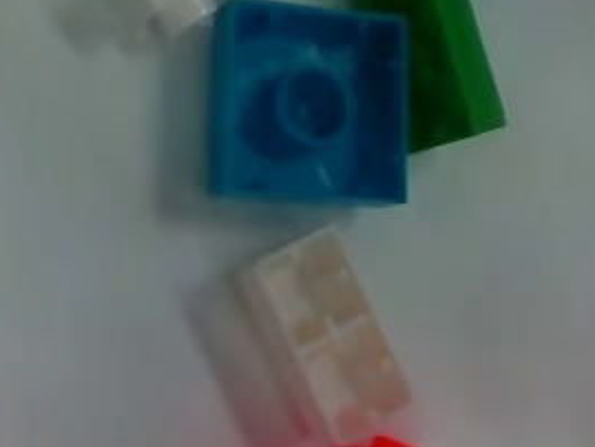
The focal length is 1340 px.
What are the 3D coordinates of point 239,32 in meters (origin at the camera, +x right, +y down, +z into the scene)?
(-0.009, -0.031, 0.217)

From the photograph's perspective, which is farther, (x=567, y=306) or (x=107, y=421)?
(x=567, y=306)

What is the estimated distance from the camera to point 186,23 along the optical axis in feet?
0.692

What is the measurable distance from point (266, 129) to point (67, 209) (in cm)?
3.4

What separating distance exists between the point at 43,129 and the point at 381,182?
56mm

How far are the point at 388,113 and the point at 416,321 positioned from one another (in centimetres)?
3.6

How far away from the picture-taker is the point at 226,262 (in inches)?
8.66

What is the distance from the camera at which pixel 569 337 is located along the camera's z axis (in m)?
0.244

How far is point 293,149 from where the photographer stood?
0.714ft

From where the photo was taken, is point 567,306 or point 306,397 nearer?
point 306,397

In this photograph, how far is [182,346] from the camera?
0.216m

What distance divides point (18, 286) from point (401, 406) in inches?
2.48

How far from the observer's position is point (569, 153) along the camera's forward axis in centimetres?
24.7

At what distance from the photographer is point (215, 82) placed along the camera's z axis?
215mm

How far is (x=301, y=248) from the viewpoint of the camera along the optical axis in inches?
8.43

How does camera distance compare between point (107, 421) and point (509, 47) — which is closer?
point (107, 421)

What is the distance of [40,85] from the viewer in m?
0.210

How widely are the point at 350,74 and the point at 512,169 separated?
0.038m

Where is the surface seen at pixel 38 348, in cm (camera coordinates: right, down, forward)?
(-4.0, 1.9, 20.6)

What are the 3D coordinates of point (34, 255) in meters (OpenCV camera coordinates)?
(-0.041, 0.005, 0.207)
